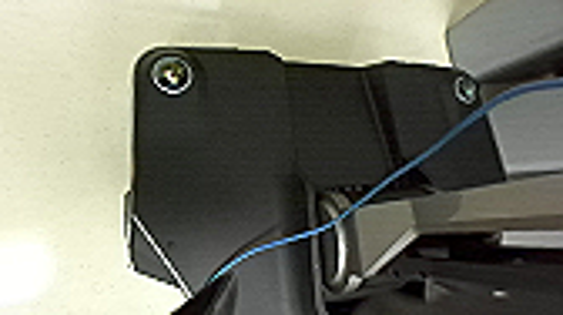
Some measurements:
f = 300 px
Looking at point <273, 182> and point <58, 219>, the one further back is point <58, 219>.
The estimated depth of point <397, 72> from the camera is 0.564 meters.
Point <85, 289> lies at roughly 0.606 meters from the camera.
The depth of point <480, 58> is 0.898 meters.
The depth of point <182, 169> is 0.415 meters.
